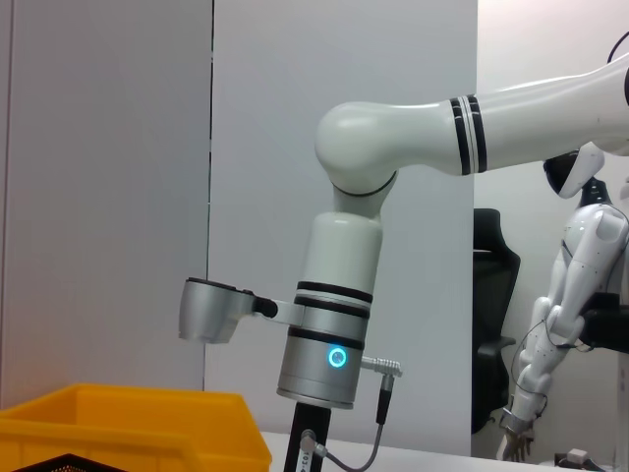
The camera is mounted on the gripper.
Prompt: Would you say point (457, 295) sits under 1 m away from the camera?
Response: yes

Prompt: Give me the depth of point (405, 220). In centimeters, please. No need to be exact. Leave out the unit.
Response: 87

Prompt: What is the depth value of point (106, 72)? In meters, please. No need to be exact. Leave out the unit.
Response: 0.69

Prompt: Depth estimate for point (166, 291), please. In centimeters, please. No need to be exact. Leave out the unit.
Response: 82

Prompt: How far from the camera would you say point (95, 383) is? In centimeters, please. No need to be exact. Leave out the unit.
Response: 68

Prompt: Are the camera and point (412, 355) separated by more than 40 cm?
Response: yes

